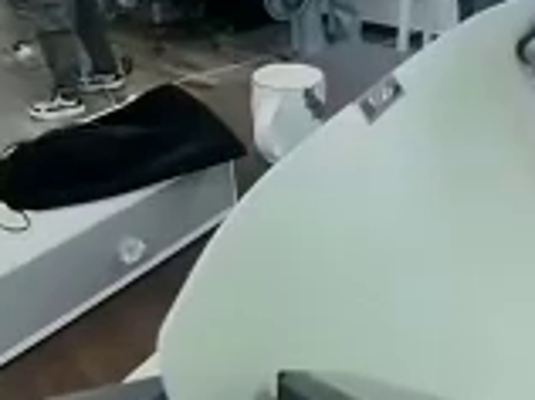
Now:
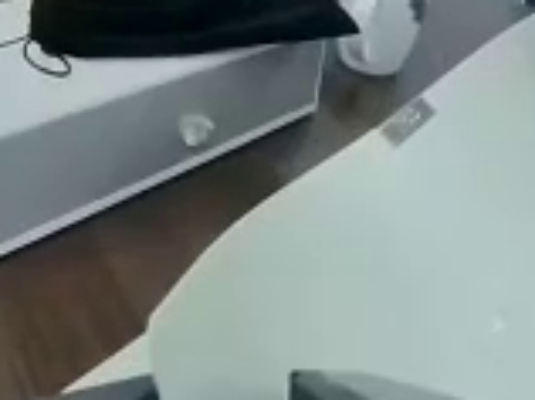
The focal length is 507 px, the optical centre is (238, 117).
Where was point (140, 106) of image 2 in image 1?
[87, 241]
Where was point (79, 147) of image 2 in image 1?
[44, 280]
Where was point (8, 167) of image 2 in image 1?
out of view
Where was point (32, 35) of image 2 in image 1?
out of view
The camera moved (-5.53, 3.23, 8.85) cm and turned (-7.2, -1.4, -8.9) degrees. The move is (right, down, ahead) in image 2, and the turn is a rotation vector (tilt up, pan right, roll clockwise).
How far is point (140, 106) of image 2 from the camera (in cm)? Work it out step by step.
Match in image 1: (87, 241)
Lens distortion: too large to triangulate
Depth by eye ≈ 25.8 cm
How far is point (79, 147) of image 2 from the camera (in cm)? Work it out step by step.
Match in image 1: (44, 280)
Lens distortion: too large to triangulate
Depth by eye ≈ 24.1 cm
